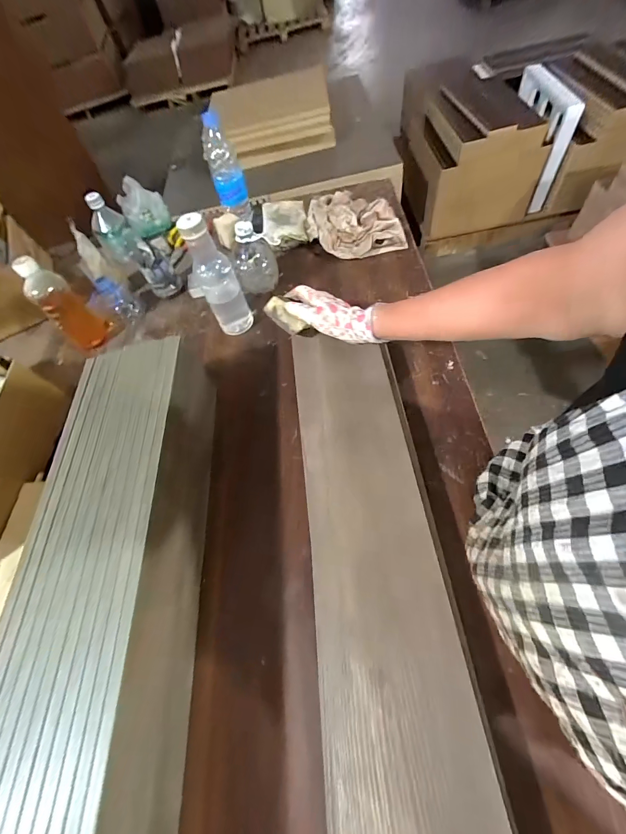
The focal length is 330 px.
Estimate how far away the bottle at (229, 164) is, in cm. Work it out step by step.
Opposite edges: (208, 108), (247, 220)
Real span ~ 27.3 cm
Span in the image = sqrt((247 - 208)**2 + (220 - 108)**2) = 119 px
Depth = focal length * real span / span in the image = 330 * 27.3 / 119 = 75.7 cm
